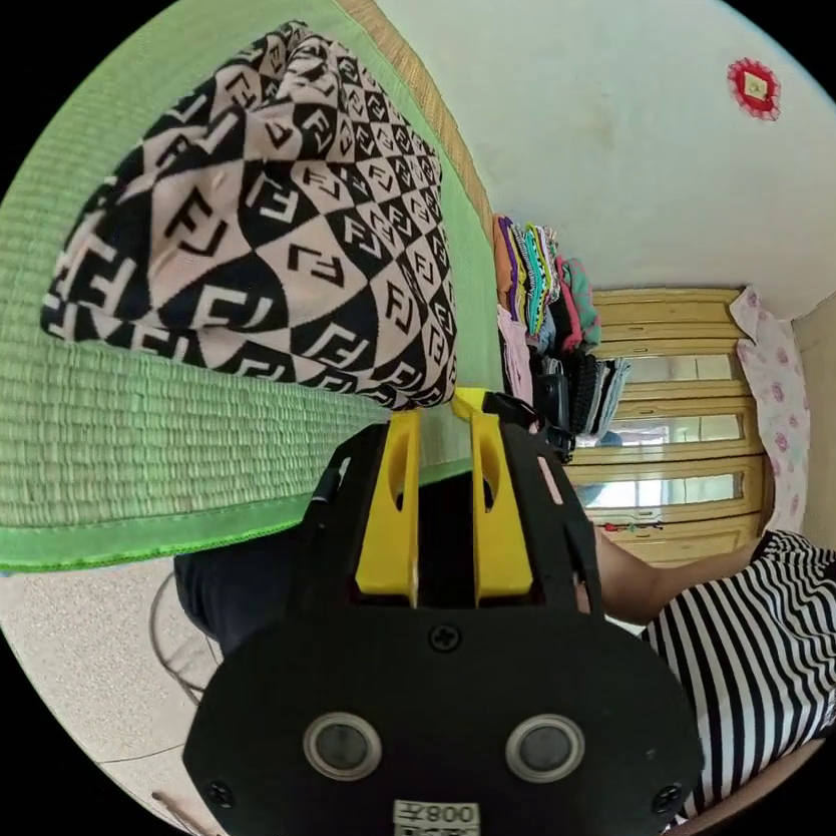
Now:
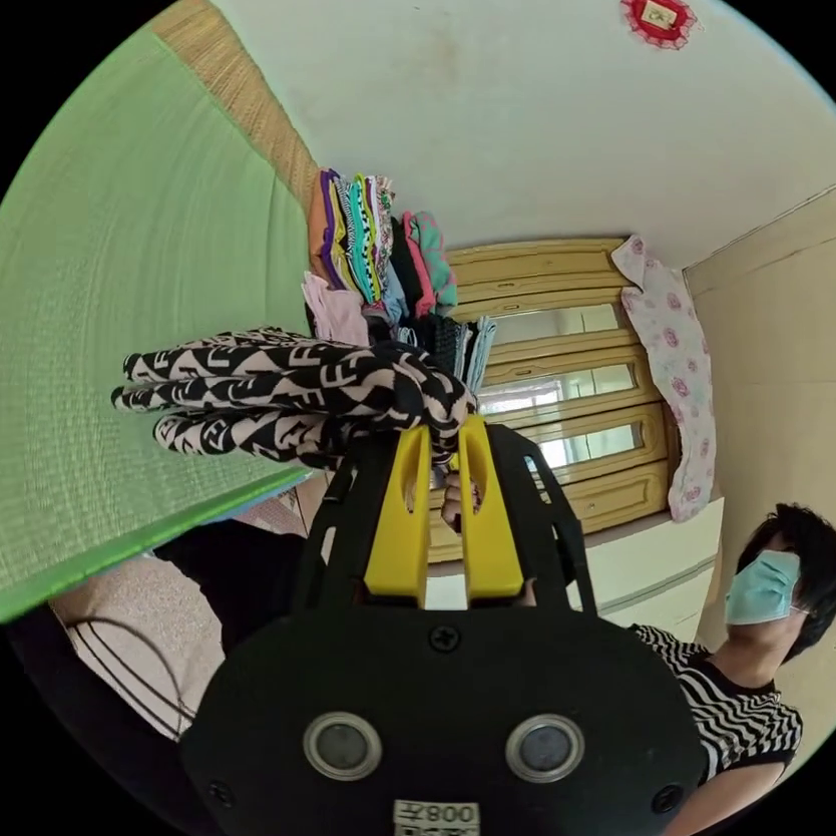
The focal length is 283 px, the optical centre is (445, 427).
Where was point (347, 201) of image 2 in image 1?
[525, 248]
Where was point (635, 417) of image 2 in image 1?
[737, 467]
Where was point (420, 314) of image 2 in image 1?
[565, 348]
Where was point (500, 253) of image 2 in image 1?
[632, 298]
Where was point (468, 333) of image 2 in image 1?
[606, 370]
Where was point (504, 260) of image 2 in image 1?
[635, 305]
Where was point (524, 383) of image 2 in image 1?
[641, 422]
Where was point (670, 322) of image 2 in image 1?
[777, 376]
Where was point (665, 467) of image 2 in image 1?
[757, 520]
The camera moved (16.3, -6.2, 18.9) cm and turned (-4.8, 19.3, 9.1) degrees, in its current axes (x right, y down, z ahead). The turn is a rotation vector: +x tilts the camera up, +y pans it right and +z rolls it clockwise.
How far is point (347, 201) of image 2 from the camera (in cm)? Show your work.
Match in image 1: (525, 248)
Lens distortion: too large to triangulate
Estimated depth ≈ 61.6 cm
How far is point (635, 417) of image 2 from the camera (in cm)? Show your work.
Match in image 1: (737, 467)
Lens distortion: too large to triangulate
Estimated depth ≈ 135.9 cm
